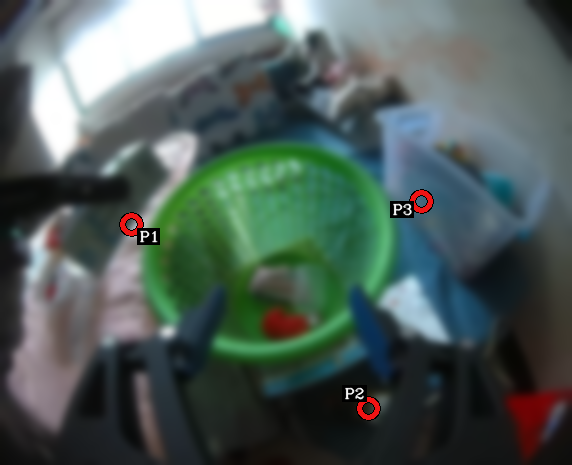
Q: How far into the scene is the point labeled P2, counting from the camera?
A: Around 0.262 meters.
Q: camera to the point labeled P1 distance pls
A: Roughly 0.139 meters.
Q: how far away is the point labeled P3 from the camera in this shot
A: Maybe 0.453 meters.
